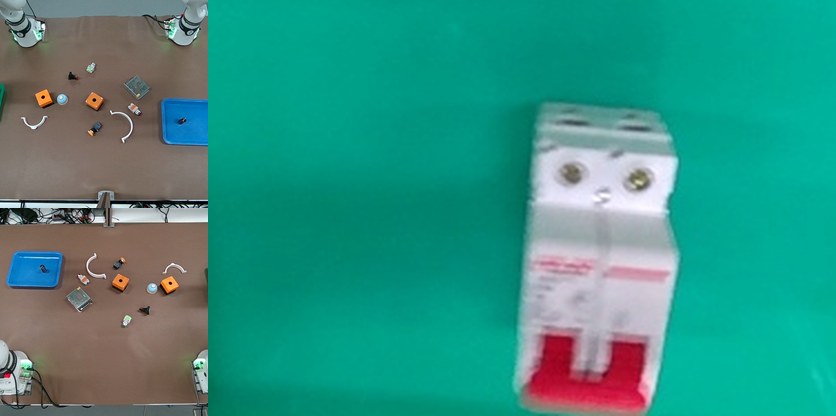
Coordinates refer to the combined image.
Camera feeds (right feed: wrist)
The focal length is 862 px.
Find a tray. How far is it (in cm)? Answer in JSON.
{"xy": [222, 79], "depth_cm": 26.9}
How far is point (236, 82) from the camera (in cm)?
26.9
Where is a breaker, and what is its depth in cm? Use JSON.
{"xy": [599, 259], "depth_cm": 21.4}
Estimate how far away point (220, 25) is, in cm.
26.2
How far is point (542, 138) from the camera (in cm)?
24.1
